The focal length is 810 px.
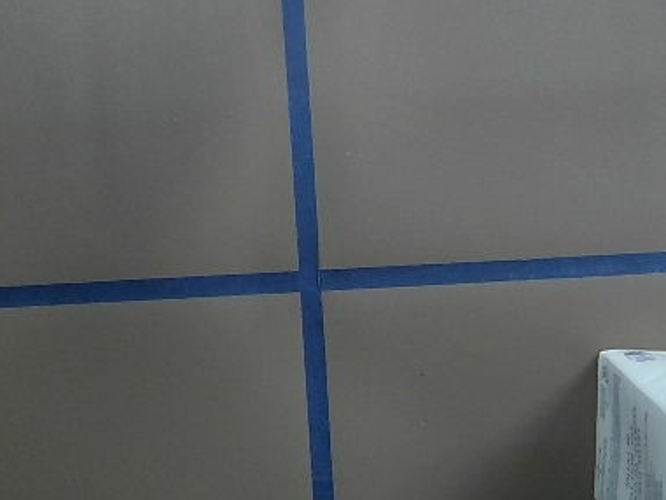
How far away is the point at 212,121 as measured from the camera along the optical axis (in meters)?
0.369

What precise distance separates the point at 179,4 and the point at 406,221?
0.460ft

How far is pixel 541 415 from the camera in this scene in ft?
1.222

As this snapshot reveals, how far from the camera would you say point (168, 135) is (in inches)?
14.60

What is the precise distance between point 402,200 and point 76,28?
165mm

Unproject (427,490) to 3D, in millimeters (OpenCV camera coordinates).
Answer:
(44, 111, 381)

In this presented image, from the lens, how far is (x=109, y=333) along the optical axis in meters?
0.384

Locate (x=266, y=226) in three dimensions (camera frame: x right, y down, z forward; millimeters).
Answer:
(-30, -11, 372)

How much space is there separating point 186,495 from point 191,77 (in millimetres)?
192

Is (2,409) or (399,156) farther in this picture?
(2,409)

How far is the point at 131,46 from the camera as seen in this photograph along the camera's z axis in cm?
36.8

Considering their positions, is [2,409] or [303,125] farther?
[2,409]

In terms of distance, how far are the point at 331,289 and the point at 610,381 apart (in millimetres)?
130

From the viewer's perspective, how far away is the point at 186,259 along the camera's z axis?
37.7cm

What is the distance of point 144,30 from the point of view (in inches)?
14.42

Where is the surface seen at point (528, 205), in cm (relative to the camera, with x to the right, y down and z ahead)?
(8.8, -2.0, 36.1)

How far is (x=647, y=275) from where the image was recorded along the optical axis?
1.184 ft

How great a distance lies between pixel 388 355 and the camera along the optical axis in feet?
1.230

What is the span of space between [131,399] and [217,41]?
16.8 centimetres

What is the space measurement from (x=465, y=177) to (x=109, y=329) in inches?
6.95

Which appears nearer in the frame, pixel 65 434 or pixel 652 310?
pixel 652 310
